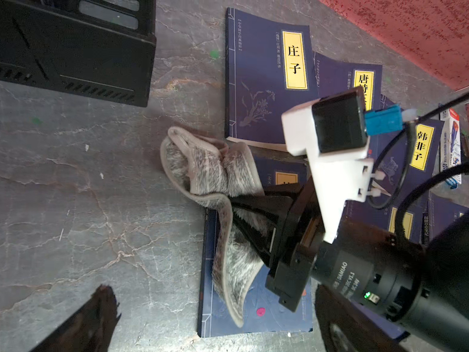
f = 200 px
closest to end effector among the book located at (269, 73) and the fluffy grey cloth located at (213, 172)	The fluffy grey cloth.
